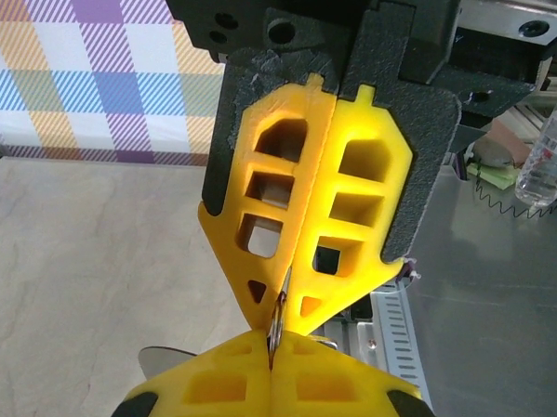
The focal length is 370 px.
Q: Pixel (42,82) — depth (inches)? Number only.
A: 28.9
Q: Please tell me the depth of pixel (168,61) as seen from the camera. I need it in inches. Number only.
A: 27.3
Q: Which has more distance from the camera: pixel (550,199) or pixel (255,315)?
A: pixel (550,199)
Q: Roughly how much farther back than pixel (292,323) is pixel (480,183) (inches)? Number only.
A: 24.0
Q: Estimate how far pixel (255,315) lies from pixel (550,199) in the physical scene. I need it in inches. Number only.
A: 28.8
